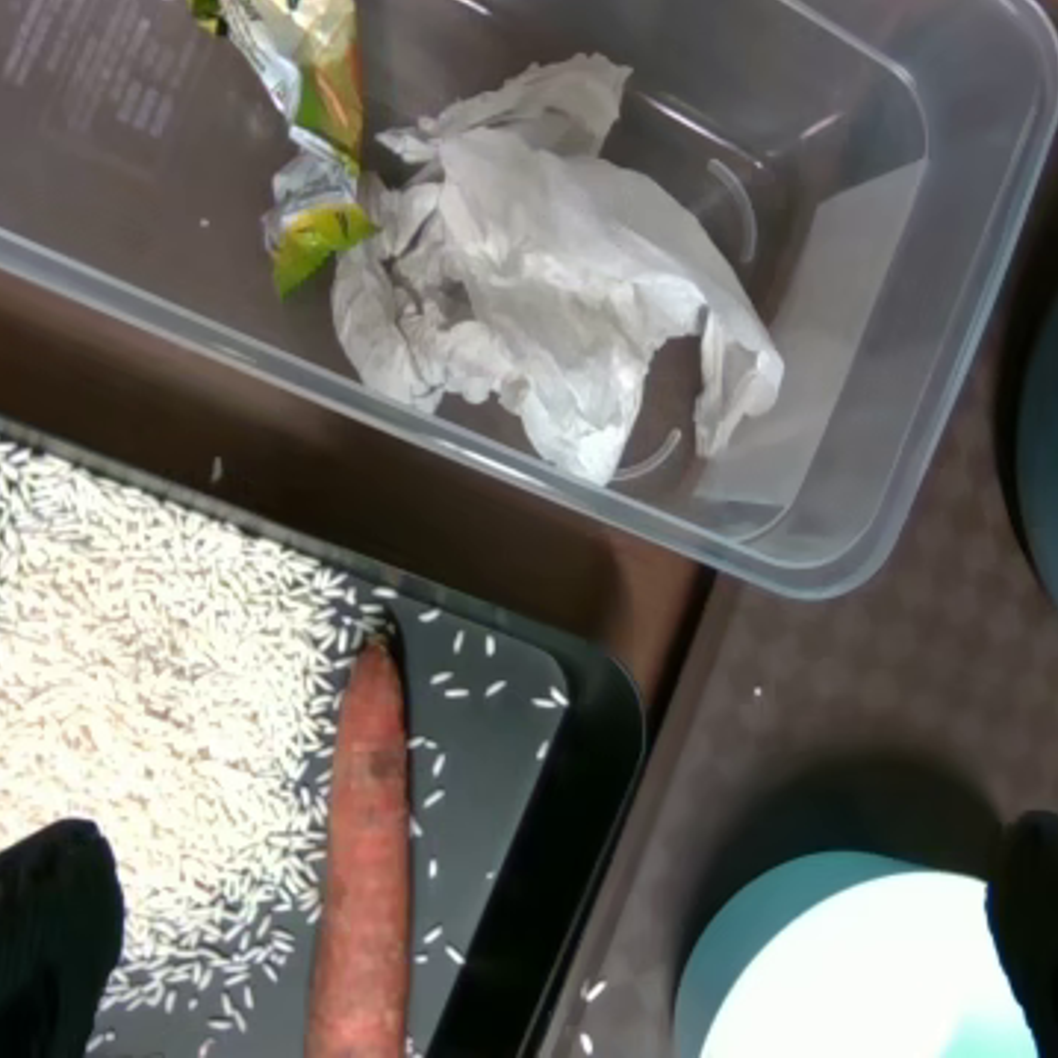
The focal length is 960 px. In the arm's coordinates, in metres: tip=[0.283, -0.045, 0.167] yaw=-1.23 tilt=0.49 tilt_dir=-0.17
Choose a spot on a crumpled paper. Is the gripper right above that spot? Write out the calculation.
Crumpled paper: at (540, 266)
Spot straight below the gripper: (387, 629)
Offset right in the picture ≈ 0.029 m
Offset up in the picture ≈ 0.088 m
Picture right, in the arm's axes = (cos(yaw), sin(yaw)) = (cos(-1.23), sin(-1.23)) = (0.334, -0.942)
Picture up, in the arm's axes = (-sin(yaw), cos(yaw)) = (0.942, 0.334)
Move = offset right · picture right + offset up · picture up = 0.029 · (0.334, -0.942) + 0.088 · (0.942, 0.334) = (0.093, 0.002) m
New position = tip + move = (0.283, -0.045) + (0.093, 0.002) = (0.376, -0.043) m
Length of the move = √(0.093² + 0.002²) = 0.093 m
Lined up (within 0.02 m)? 0.093 ≥ 0.02, so no
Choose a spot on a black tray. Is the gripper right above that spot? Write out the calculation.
Black tray: at (570, 705)
Spot straight below the gripper: (387, 629)
Offset right in the picture ≈ 0.052 m
Offset up in the picture ≈ -0.023 m
Picture right, in the arm's axes = (cos(yaw), sin(yaw)) = (cos(-1.23), sin(-1.23)) = (0.334, -0.942)
Picture up, in the arm's axes = (-sin(yaw), cos(yaw)) = (0.942, 0.334)
Move = offset right · picture right + offset up · picture up = 0.052 · (0.334, -0.942) + (-0.023) · (0.942, 0.334) = (-0.004, -0.057) m
New position = tip + move = (0.283, -0.045) + (-0.004, -0.057) = (0.279, -0.102) m
Length of the move = √((-0.004)² + (-0.057)²) = 0.057 m
Lined up (within 0.02 m)? 0.057 ≥ 0.02, so no
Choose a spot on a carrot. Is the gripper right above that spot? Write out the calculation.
Carrot: at (369, 856)
Spot straight below the gripper: (387, 629)
Offset right in the picture ≈ -0.006 m
Offset up in the picture ≈ -0.055 m
Picture right, in the arm's axes = (cos(yaw), sin(yaw)) = (cos(-1.23), sin(-1.23)) = (0.334, -0.942)
Picture up, in the arm's axes = (-sin(yaw), cos(yaw)) = (0.942, 0.334)
Move = offset right · picture right + offset up · picture up = -0.006 · (0.334, -0.942) + (-0.055) · (0.942, 0.334) = (-0.054, -0.013) m
New position = tip + move = (0.283, -0.045) + (-0.054, -0.013) = (0.229, -0.058) m
Length of the move = √((-0.054)² + (-0.013)²) = 0.056 m
Lined up (within 0.02 m)? 0.056 ≥ 0.02, so no
